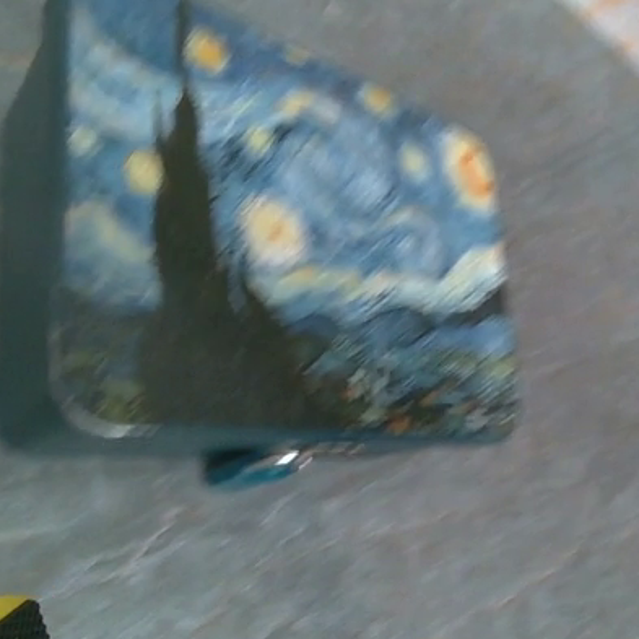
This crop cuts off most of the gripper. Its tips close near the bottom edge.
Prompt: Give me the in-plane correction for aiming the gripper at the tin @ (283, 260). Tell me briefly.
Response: 2.4 centimetres left and 2.5 centimetres up.

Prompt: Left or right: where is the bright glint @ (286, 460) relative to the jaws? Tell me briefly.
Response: The bright glint @ (286, 460)? left.

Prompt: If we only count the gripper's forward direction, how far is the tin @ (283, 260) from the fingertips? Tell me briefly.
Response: Looks like 11.7 centimetres.

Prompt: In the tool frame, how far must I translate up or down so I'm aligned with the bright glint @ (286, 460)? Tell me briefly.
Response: Move the gripper 4.4 centimetres down.

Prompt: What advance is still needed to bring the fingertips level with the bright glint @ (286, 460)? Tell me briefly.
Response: Roughly 11.7 centimetres.

